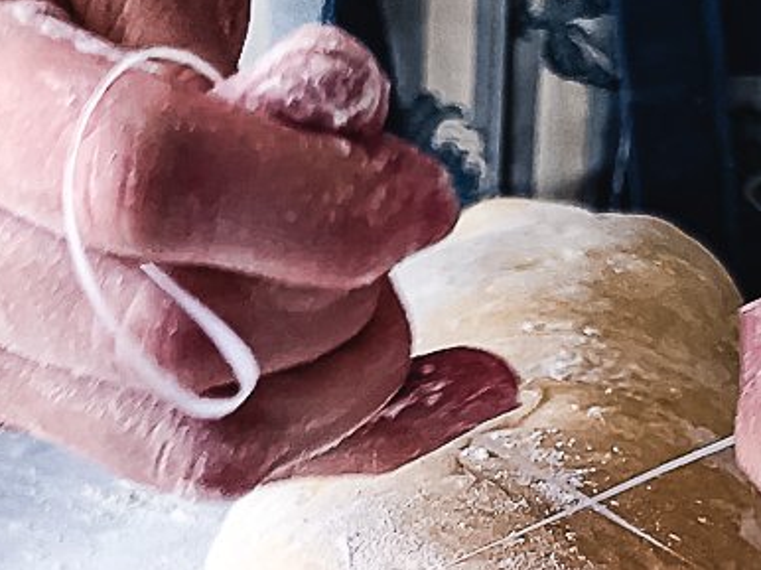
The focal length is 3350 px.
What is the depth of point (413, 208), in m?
0.523
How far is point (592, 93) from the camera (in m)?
0.734
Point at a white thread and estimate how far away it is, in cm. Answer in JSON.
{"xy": [158, 277], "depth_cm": 51.9}
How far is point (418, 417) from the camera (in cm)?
58.8
